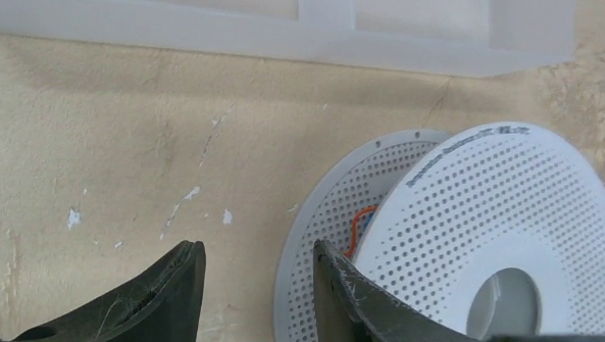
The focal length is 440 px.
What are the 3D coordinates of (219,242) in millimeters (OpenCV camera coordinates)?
(-42, 36, 219)

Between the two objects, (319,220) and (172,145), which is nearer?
(172,145)

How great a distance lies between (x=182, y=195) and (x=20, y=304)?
0.083m

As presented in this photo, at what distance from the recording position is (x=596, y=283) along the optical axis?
0.251m

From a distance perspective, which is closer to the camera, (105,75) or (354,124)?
(105,75)

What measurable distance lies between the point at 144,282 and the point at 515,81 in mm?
299

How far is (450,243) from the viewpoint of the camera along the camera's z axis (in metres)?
0.199

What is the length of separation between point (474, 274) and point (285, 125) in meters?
0.118

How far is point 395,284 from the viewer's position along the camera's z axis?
7.32 inches

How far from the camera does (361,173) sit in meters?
0.257

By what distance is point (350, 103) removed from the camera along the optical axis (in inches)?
9.96

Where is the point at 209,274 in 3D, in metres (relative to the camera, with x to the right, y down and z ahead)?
(-0.047, 0.052, 0.217)

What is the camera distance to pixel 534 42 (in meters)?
0.268

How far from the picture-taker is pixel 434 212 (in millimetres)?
194

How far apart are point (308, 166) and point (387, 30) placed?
0.315 ft

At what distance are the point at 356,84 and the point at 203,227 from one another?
11.8 cm

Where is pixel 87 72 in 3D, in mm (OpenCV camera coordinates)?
(-96, -43, 190)

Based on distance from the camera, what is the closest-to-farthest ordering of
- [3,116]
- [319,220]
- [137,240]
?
[3,116]
[137,240]
[319,220]

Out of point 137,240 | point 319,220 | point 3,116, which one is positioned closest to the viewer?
point 3,116

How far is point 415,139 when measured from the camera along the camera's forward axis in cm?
27.4

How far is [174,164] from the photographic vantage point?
0.208m

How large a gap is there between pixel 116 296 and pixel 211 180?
0.419 ft

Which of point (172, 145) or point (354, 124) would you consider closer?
point (172, 145)
